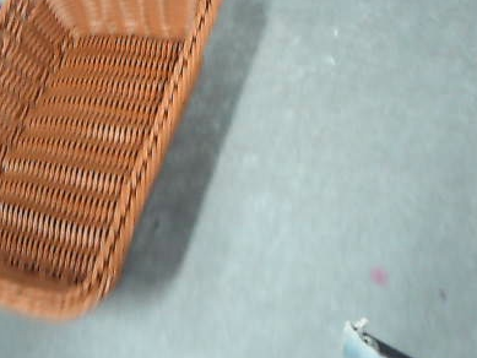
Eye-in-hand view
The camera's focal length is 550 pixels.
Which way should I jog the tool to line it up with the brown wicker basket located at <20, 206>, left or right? Hmm, left.
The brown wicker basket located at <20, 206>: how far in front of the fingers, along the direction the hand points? Close to 31.2 centimeters.
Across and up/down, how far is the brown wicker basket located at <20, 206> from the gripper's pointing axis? Move 11.7 centimeters to the left and 7.3 centimeters down.
